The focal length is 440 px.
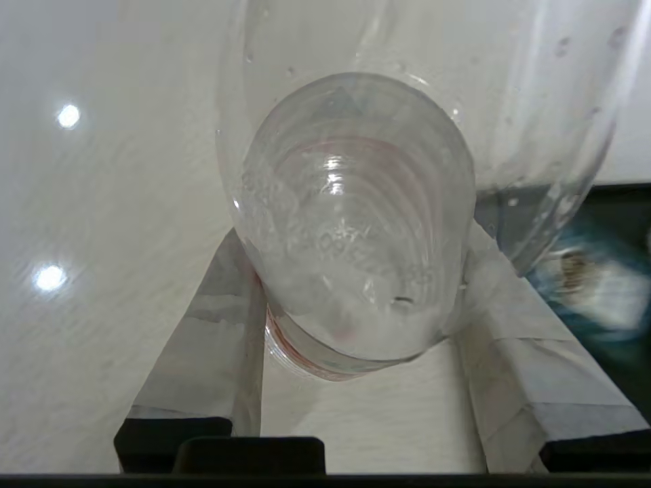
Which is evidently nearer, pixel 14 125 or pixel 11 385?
pixel 11 385

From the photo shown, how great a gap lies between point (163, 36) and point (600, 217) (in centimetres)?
36.2

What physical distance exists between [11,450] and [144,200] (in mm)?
165

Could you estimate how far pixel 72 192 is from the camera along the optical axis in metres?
0.29

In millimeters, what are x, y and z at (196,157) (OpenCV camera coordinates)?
(-93, -62, 315)

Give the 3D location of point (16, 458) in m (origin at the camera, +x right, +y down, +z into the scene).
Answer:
(-0.169, 0.118, 0.232)

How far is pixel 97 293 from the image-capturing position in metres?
0.27

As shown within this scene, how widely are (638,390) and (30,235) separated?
0.40m

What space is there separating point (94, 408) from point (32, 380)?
4.0cm

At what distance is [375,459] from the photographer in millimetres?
253

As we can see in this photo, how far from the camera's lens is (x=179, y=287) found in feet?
0.91

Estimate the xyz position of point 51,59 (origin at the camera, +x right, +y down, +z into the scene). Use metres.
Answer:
(-0.213, -0.144, 0.336)

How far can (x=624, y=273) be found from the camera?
0.30 m

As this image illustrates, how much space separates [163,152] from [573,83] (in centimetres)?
33.8

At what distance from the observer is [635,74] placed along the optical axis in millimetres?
382

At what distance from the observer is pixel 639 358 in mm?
287

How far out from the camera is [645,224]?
0.31m

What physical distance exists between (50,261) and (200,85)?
0.553ft

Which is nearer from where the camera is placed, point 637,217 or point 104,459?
point 104,459

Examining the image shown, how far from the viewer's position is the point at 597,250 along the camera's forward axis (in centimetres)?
30.7
